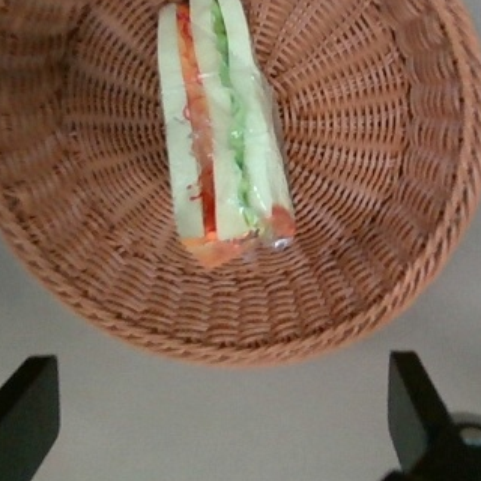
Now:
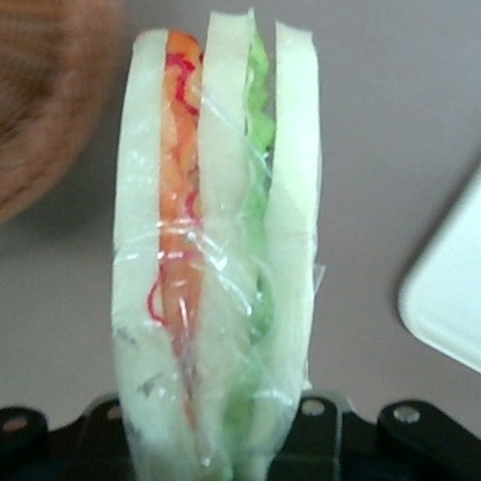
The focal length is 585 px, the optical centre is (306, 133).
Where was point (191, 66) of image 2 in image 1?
moved
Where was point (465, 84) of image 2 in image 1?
out of view
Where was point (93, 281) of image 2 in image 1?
[364, 380]
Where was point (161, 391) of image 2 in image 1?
moved
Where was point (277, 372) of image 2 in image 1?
moved
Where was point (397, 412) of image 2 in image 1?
on the gripper
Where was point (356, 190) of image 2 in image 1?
out of view
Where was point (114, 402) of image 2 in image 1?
on the gripper
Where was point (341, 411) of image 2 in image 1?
on the gripper
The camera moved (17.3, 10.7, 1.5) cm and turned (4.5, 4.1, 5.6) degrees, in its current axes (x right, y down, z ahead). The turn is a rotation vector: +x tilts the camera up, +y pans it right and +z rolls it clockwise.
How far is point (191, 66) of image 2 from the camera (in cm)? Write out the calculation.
Same point in image 1: it moved, so can't triangulate
Depth by eye ≈ 11.6 cm
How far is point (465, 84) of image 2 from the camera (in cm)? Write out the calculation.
Same point in image 1: out of view, so can't triangulate
Depth by eye ≈ 37.6 cm
